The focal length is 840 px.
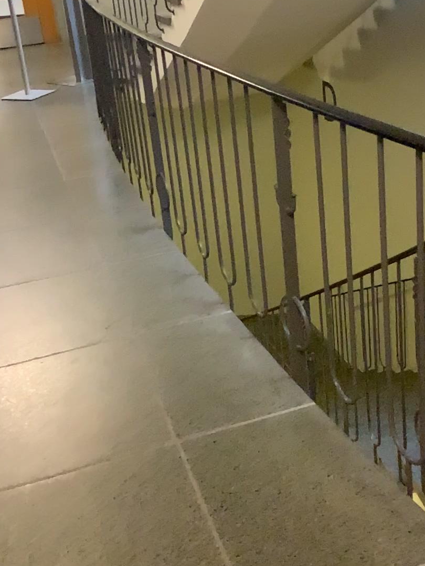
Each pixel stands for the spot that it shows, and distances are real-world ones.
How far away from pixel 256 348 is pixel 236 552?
3.10ft

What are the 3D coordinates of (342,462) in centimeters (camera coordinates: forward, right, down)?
(220, 34, 46)

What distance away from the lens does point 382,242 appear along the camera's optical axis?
2033 millimetres

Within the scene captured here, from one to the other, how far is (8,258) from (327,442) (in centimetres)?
198

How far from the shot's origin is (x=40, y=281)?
137 inches

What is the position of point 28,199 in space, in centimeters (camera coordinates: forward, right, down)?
(448, -98, -45)

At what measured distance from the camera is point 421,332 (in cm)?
231

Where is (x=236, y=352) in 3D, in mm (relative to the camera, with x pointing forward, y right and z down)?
(2804, 81, 229)

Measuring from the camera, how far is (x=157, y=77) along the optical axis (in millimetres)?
3315

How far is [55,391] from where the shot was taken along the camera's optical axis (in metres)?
2.69

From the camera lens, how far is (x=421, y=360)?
2343 mm

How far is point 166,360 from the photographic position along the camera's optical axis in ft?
9.19

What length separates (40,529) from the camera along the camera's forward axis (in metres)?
2.12

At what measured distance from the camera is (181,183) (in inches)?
131
